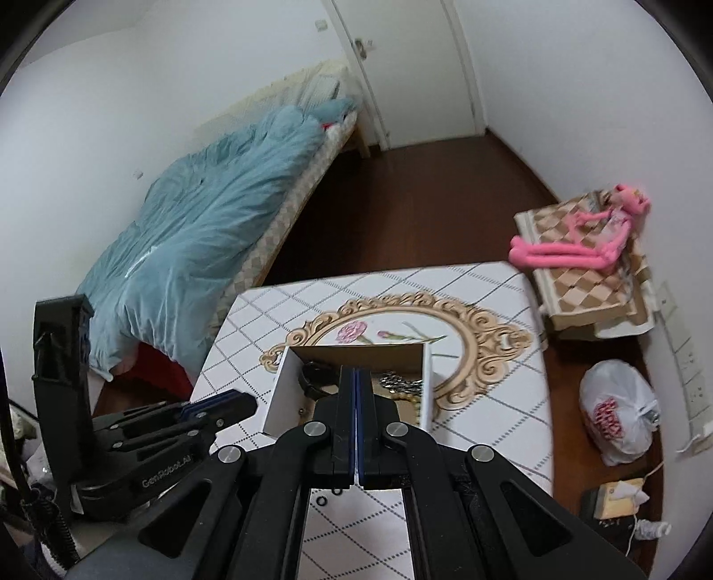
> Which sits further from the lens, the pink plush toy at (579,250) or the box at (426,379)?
pink plush toy
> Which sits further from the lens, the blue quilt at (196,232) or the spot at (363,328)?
blue quilt at (196,232)
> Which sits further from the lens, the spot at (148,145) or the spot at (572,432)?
spot at (148,145)
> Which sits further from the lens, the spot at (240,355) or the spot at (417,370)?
spot at (240,355)
